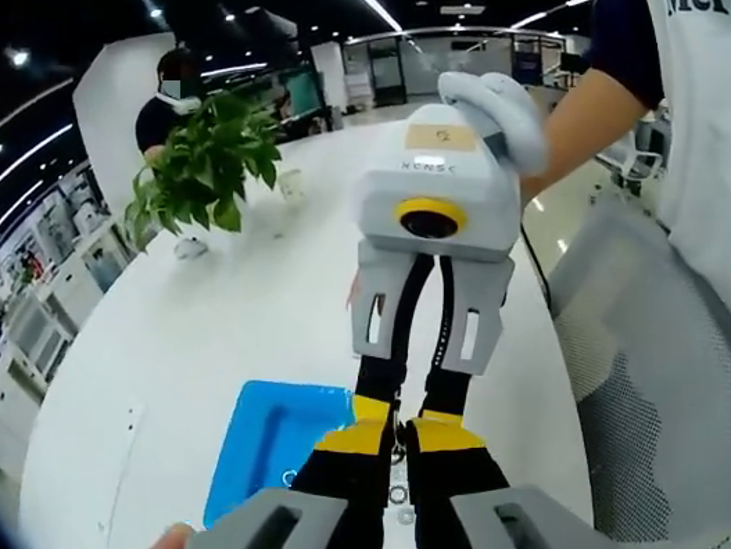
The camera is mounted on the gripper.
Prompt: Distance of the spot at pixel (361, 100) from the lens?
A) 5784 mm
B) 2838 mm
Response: A

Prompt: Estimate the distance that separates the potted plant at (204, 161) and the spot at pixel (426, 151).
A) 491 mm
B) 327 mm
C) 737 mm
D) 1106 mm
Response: A

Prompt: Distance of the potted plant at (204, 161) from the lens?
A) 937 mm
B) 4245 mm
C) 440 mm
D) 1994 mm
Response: C

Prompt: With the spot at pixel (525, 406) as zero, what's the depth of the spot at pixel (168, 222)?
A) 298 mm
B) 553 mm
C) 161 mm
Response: A

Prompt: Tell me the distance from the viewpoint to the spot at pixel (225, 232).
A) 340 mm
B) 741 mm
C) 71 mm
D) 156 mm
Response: B

